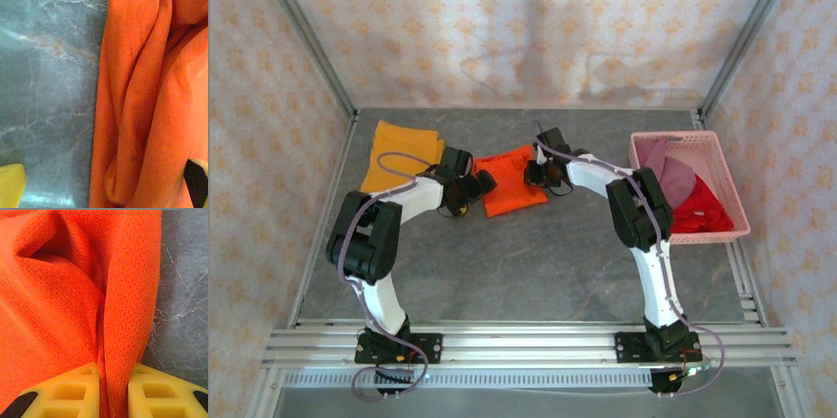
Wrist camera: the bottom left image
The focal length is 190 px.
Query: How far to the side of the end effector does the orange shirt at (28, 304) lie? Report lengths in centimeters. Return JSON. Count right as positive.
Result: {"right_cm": -4.2}
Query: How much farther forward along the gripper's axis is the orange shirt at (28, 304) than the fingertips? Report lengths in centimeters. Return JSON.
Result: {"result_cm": 1.3}
